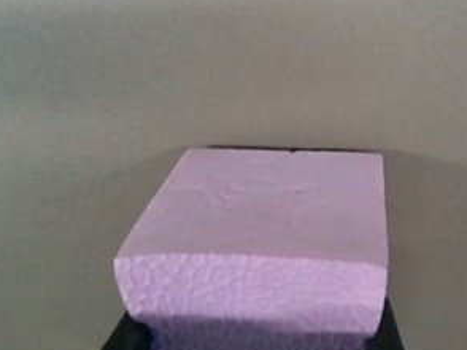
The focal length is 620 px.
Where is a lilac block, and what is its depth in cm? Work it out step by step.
Position in the image: (251, 264)
Opposite edges: (131, 311), (378, 317)
Size in the image = √((378 - 131)² + (317 - 311)²) = 247 px
Real size ≈ 5.5 cm
Distance = focal length · real size / size in the image = 620 · 5.5 / 247 = 13.8 cm
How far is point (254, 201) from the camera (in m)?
0.155
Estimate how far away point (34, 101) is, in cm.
19.4
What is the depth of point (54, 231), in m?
0.208
